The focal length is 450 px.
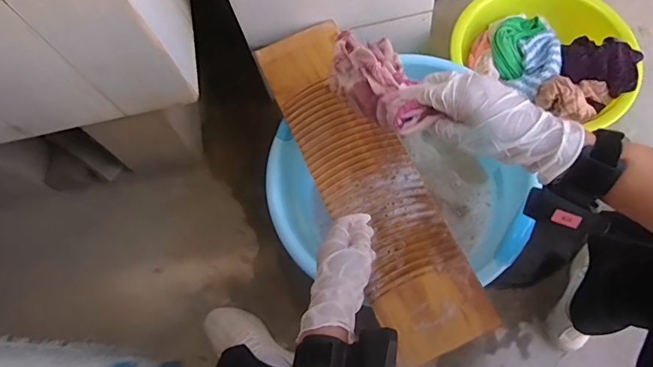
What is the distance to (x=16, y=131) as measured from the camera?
73.9 centimetres

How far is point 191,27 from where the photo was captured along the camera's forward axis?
0.797 meters

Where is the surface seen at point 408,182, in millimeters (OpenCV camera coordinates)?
(129, -1, 689)

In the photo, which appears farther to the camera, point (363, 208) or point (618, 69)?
point (618, 69)

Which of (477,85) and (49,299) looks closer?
(477,85)

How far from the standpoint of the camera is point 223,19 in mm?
936

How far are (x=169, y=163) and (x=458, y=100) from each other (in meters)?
0.677

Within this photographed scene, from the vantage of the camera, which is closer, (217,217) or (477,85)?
(477,85)

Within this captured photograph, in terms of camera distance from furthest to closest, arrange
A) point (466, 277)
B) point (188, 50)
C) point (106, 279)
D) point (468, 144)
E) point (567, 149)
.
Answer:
point (106, 279), point (188, 50), point (466, 277), point (468, 144), point (567, 149)

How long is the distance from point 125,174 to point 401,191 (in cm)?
59.3

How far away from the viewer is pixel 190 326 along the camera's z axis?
83.5 centimetres

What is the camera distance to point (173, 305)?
2.783 feet

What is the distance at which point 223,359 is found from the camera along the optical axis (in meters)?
0.612

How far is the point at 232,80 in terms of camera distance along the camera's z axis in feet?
3.230

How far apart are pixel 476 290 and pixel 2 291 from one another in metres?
0.850

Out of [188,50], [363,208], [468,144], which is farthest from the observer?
[188,50]

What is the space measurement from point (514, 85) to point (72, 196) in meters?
0.914

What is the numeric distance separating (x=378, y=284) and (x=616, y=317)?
35.9cm

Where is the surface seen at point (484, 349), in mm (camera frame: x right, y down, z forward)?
(284, 297, 767)

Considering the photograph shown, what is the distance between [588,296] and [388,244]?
1.122ft

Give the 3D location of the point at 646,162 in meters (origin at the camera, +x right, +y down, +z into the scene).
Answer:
(0.255, -0.017, 0.331)

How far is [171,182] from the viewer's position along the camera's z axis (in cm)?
91.0

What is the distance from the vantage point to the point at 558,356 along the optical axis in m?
0.750
